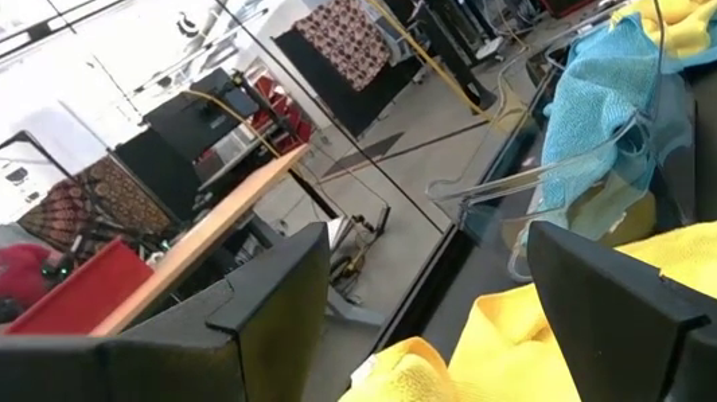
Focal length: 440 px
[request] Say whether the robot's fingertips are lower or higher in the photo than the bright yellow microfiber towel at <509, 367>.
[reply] The robot's fingertips are higher in the photo.
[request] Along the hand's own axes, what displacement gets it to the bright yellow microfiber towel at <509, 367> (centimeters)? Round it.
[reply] It's 5 cm to the right, 14 cm down and 10 cm forward in the gripper's frame.
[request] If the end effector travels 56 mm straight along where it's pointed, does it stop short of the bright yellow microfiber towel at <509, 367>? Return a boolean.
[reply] true
